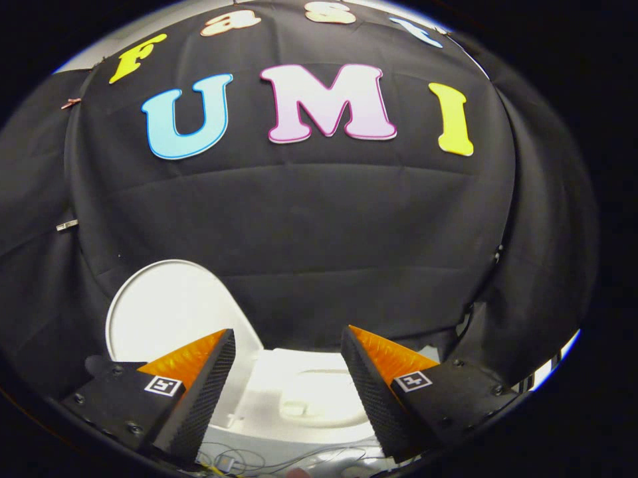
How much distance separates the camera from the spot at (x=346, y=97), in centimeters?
48.5 centimeters.
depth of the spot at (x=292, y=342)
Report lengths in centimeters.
86.3 centimeters.
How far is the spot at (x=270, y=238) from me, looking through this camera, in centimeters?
65.5 centimeters.
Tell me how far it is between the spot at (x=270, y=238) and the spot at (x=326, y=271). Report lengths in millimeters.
223 millimeters.
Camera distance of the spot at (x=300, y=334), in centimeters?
84.2 centimeters.
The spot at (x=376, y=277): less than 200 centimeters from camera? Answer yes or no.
Yes.
